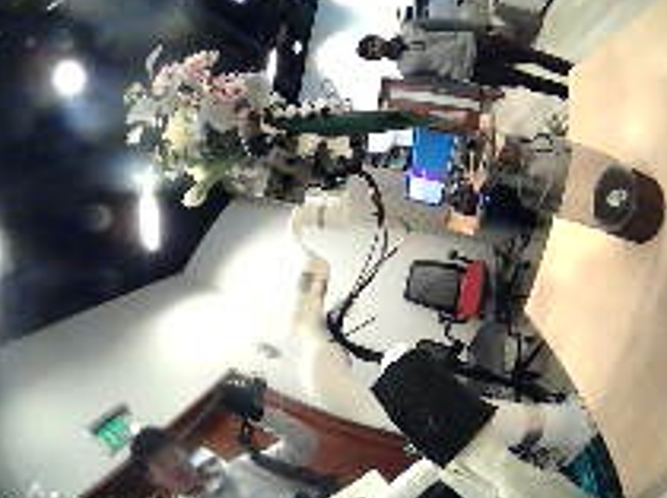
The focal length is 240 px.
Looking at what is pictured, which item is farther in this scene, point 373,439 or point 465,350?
point 465,350

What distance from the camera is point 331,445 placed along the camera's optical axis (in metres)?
1.244

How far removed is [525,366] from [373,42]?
7.751ft

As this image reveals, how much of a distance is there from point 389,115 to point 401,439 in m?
1.710

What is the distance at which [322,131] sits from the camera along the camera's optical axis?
320 mm

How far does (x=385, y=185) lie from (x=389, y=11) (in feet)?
11.628

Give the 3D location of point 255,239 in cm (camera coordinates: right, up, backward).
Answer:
(-86.6, 9.8, -260.8)

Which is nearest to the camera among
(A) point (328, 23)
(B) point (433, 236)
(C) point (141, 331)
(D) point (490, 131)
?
(D) point (490, 131)

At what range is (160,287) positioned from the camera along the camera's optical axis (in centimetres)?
213.2

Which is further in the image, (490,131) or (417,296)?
(417,296)

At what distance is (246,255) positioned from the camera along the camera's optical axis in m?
2.491

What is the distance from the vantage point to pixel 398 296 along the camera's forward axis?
87.71 inches

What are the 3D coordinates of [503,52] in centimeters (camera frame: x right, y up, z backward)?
(103.4, 118.9, -94.8)

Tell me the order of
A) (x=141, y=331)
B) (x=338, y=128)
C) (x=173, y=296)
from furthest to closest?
(x=173, y=296) → (x=141, y=331) → (x=338, y=128)

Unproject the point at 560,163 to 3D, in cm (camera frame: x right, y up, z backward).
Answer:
(29.0, 10.4, -21.5)

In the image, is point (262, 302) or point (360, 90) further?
point (360, 90)

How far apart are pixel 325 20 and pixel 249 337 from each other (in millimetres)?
5436

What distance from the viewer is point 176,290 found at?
84.55 inches

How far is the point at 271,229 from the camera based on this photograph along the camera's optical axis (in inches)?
105.47

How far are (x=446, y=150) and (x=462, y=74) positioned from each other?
2.075 feet

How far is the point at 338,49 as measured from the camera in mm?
3570

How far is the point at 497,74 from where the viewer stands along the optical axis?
1133 mm

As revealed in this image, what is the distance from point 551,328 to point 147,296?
2785mm
